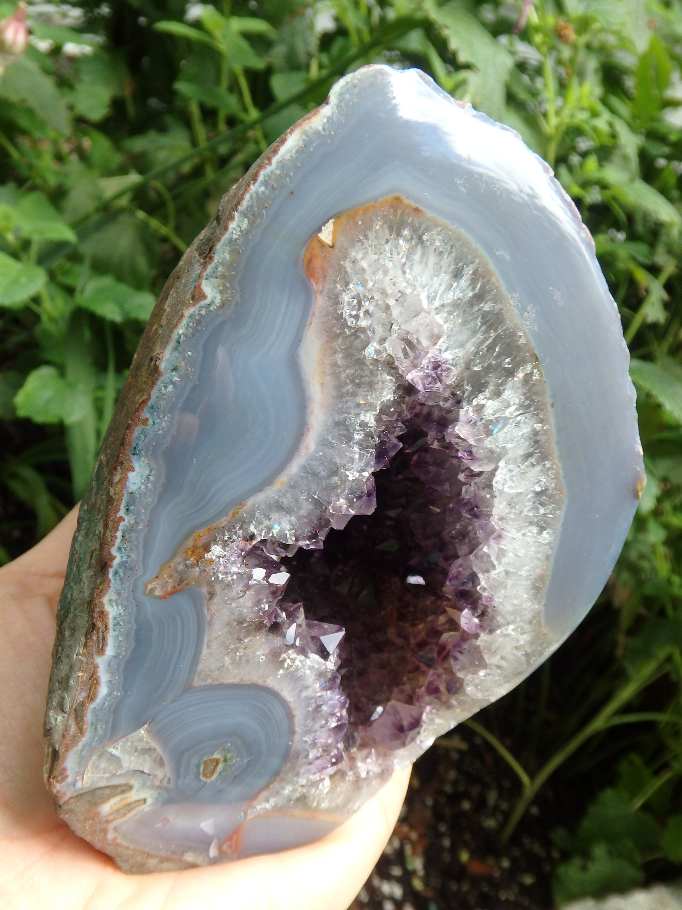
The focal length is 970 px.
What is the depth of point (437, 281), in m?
0.189
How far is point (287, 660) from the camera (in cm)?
21.6
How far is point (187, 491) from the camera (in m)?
0.190
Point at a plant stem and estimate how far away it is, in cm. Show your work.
Position in the image: (245, 126)
Edges: (46, 265), (420, 19)
Size in pixels = √((420 − 46)² + (265 − 19)²) = 448 px
Physical size ≈ 13.4 cm
Distance from the camera = focal length × physical size / size in pixels = 970 × 13.4 / 448 = 29.0 cm
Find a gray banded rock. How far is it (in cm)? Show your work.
Position in the image: (340, 481)
Edges: (149, 869), (509, 132)
Size in pixels = √((509 − 149)² + (869 − 132)²) = 820 px
Physical size ≈ 16.6 cm
Distance from the camera = focal length × physical size / size in pixels = 970 × 16.6 / 820 = 19.6 cm
